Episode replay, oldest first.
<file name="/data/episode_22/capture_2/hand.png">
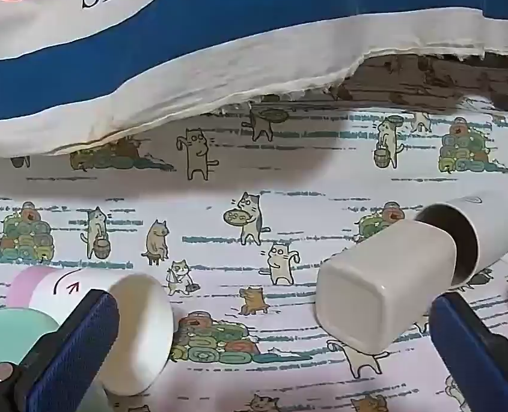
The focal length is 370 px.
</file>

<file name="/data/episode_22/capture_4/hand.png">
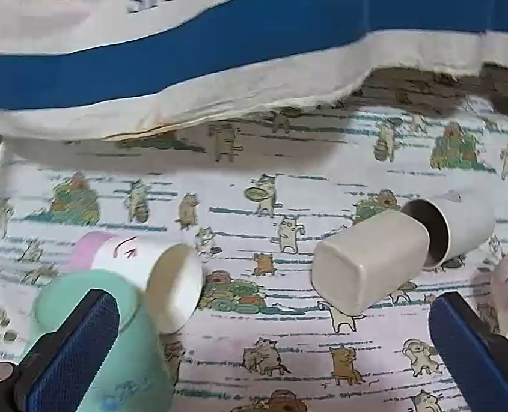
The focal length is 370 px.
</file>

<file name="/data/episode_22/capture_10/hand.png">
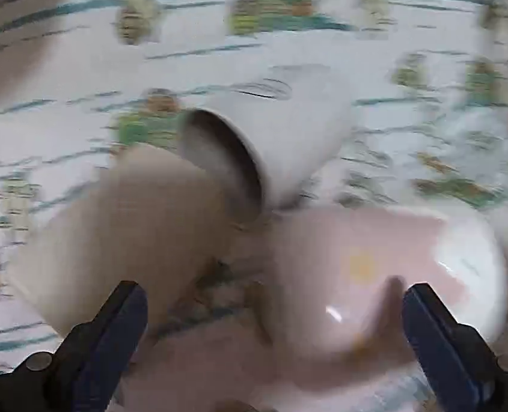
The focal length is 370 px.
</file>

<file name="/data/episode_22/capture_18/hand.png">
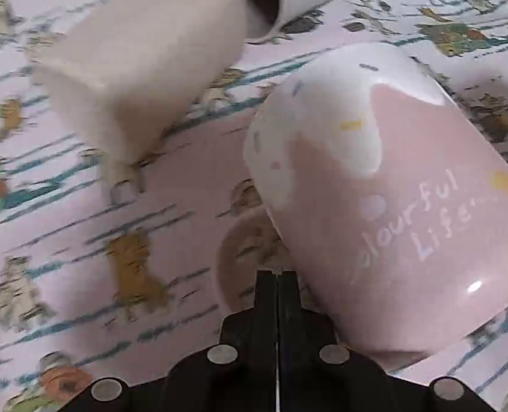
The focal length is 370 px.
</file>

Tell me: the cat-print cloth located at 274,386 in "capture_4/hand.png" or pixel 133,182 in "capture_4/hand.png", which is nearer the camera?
That's the cat-print cloth located at 274,386 in "capture_4/hand.png".
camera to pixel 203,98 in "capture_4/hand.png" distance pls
Roughly 319 mm.
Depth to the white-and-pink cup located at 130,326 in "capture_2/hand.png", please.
I'd estimate 240 mm.
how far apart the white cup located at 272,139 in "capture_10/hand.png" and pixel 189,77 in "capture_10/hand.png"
Just about 103 mm.
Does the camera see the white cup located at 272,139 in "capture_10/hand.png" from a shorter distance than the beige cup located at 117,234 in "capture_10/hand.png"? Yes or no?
no
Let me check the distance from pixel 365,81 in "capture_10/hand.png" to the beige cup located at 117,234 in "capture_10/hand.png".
Around 255 mm, point to point.
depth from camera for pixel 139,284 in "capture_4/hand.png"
About 260 mm from the camera.
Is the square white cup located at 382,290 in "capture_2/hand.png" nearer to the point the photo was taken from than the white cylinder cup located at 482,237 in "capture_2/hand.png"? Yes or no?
yes
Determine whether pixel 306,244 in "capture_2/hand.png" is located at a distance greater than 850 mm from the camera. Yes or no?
no
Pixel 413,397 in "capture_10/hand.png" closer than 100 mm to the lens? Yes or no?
no
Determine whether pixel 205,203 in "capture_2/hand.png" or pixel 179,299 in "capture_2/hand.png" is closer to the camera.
The closer one is pixel 179,299 in "capture_2/hand.png".
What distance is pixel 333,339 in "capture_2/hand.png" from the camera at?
Close to 256 mm.
